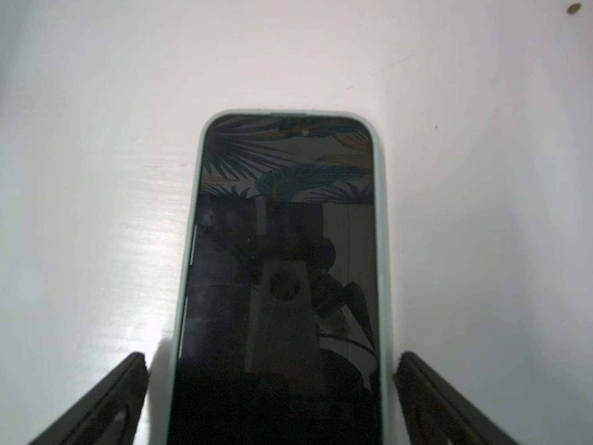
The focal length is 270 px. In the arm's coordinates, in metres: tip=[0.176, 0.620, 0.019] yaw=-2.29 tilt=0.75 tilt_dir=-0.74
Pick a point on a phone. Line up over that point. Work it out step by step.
Phone: pixel (280, 335)
Going straight down, the gripper lands at: (271, 365)
Error right in the picture ≈ 0.003 m
Error up in the picture ≈ 0.009 m
Picture right, in the arm's axes = (cos(yaw), sin(yaw)) = (cos(-2.29), sin(-2.29)) = (-0.659, -0.752)
Picture up, in the arm's axes = (-sin(yaw), cos(yaw)) = (0.752, -0.659)
Move = error right × picture right + error up × picture up = 0.003 × (-0.659, -0.752) + 0.009 × (0.752, -0.659) = (0.005, -0.008) m
New position = tip + move = (0.176, 0.620) + (0.005, -0.008) = (0.181, 0.612) m
Length of the move = √(0.005² + (-0.008)²) = 0.009 m
Lined up to begin with (within 0.02 m)? 0.009 < 0.02, so yes
